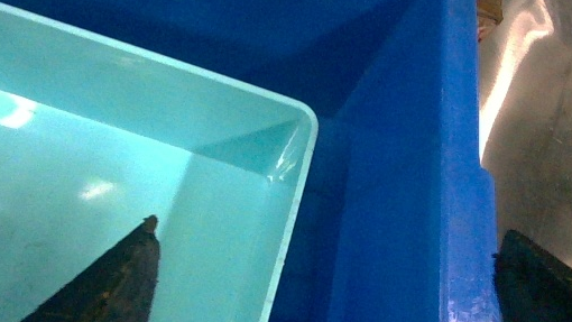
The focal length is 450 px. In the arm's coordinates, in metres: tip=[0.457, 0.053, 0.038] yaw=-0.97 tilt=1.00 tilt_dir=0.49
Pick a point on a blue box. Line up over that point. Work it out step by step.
Blue box: pixel (342, 15)
Where the gripper would land: (263, 296)
Gap right in the picture ≈ 0.035 m
Gap up in the picture ≈ 0.146 m
Picture right, in the arm's axes = (cos(yaw), sin(yaw)) = (cos(-0.97), sin(-0.97)) = (0.565, -0.825)
Picture up, in the arm's axes = (-sin(yaw), cos(yaw)) = (0.825, 0.565)
Move = gap right * picture right + gap up * picture up = 0.035 * (0.565, -0.825) + 0.146 * (0.825, 0.565) = (0.140, 0.054) m
Target = tip + move = (0.457, 0.053) + (0.140, 0.054) = (0.597, 0.107) m
Length of the move = sqrt(0.140^2 + 0.054^2) = 0.150 m
Lined up already (within 0.02 m)? 0.150 >= 0.02, so no
